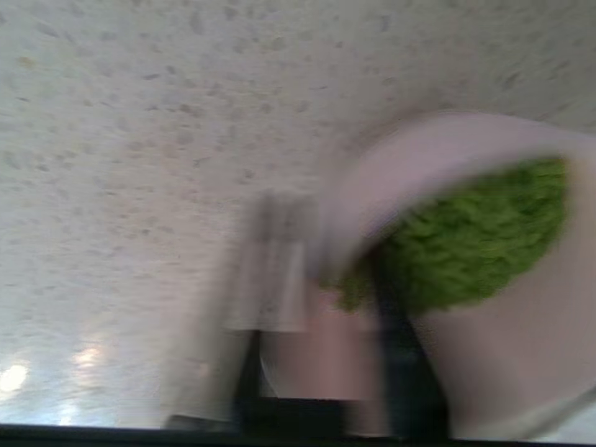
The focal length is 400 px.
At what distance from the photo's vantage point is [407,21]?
0.112 meters

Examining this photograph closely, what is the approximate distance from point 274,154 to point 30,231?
85 millimetres

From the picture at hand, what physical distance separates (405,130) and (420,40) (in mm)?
27

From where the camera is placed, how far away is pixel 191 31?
0.339 ft

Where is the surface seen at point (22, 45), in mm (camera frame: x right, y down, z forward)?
(-69, -45, 99)

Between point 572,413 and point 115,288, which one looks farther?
point 572,413

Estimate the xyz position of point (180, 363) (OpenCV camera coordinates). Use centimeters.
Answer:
(-5.4, 6.5, 18.3)

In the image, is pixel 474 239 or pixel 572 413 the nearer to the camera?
pixel 474 239

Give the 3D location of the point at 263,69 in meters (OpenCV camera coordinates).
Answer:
(-0.010, -0.042, 0.112)

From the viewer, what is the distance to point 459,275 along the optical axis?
0.467ft

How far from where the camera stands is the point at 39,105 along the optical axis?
107 mm

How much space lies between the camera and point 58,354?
0.168 metres

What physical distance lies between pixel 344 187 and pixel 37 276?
11.4 centimetres

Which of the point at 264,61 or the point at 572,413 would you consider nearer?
the point at 264,61

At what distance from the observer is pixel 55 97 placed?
0.350 ft

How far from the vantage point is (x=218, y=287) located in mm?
157

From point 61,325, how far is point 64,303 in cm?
1.4

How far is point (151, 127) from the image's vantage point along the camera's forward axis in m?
0.116

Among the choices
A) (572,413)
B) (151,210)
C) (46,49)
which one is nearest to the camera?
(46,49)

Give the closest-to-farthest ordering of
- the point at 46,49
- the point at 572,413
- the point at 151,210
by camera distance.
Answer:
1. the point at 46,49
2. the point at 151,210
3. the point at 572,413

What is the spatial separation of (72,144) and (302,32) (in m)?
0.072

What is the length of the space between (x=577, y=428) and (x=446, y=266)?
0.217 meters

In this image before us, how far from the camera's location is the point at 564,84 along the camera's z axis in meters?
0.130
